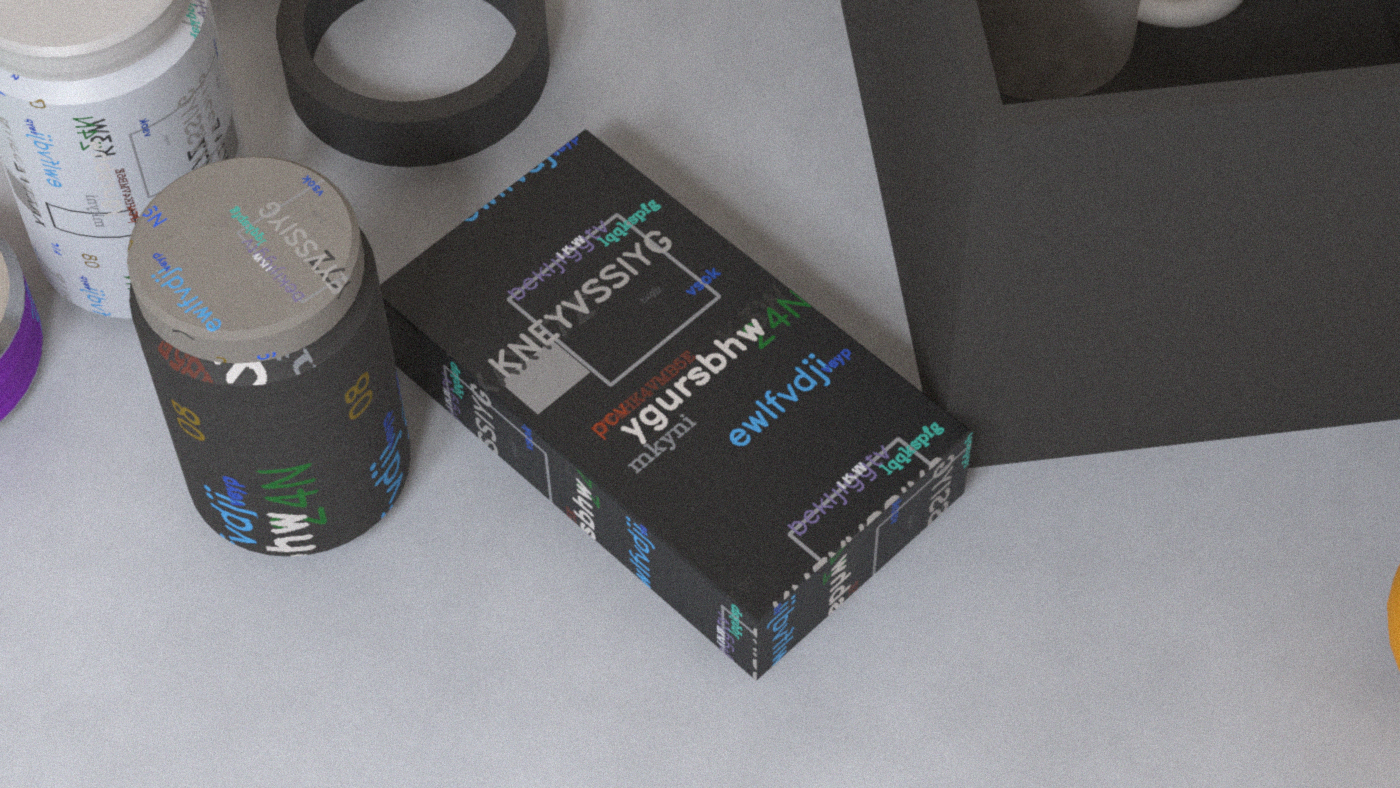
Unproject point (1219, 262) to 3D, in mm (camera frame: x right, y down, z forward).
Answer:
(152, -38, 763)

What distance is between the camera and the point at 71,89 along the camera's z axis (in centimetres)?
77.9

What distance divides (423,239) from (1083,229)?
0.255m

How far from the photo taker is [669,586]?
802 millimetres

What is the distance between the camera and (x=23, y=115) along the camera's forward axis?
2.588 feet

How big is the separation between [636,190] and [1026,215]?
0.169 metres

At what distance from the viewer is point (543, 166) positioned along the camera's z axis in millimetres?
865

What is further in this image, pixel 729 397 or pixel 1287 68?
pixel 1287 68

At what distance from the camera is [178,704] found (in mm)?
796

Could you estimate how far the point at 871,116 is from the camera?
90.6cm

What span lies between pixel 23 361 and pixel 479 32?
210 mm

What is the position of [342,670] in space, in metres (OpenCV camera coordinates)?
(-0.110, 0.085, 0.802)

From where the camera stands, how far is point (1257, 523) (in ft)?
2.714

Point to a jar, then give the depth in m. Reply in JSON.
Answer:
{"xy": [270, 354], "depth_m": 0.734}

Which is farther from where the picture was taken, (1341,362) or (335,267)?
(1341,362)

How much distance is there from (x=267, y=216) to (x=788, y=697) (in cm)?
21.3

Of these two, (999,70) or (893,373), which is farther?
(999,70)

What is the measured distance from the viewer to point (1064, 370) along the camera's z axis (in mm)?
800
